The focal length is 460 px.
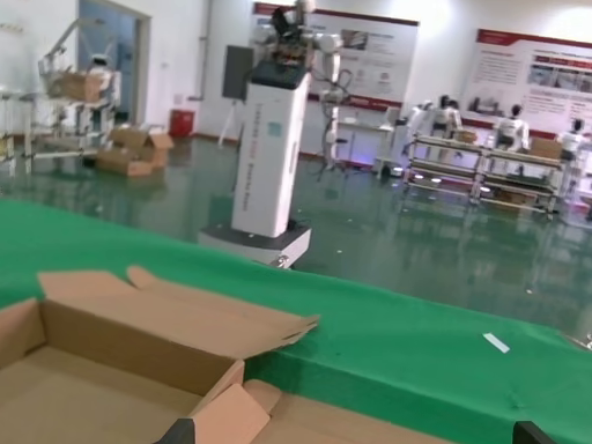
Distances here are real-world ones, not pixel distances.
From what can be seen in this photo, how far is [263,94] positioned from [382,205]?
9.400 ft

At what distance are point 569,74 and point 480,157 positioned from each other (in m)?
1.636

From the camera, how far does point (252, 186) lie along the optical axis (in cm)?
254.1

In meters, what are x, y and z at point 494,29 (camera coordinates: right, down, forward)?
(2.607, -2.533, 5.905)

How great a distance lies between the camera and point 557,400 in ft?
1.684

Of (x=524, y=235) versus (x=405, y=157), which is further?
(x=405, y=157)

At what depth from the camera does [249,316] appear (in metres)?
0.636

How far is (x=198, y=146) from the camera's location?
684.1cm

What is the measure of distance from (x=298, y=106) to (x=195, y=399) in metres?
2.148

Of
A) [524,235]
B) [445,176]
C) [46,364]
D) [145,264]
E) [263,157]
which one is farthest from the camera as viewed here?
[445,176]

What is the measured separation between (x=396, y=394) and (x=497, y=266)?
3411 mm

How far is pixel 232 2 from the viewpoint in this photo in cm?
676.7

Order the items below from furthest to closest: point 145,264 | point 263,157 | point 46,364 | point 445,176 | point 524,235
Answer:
1. point 445,176
2. point 524,235
3. point 263,157
4. point 145,264
5. point 46,364

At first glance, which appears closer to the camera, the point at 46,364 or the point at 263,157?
the point at 46,364

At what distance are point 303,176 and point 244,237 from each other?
11.093 feet

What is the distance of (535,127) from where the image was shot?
233.64 inches

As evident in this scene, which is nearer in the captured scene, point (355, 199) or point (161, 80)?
point (355, 199)

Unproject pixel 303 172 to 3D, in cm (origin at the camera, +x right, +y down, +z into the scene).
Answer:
(10.4, -64.3, 601.5)

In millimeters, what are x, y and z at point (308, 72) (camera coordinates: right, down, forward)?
(67, -802, 2468)

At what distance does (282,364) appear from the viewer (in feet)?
1.661

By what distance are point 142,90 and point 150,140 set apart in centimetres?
172.3

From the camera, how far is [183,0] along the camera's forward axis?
6639 mm

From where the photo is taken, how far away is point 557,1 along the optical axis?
5.659m
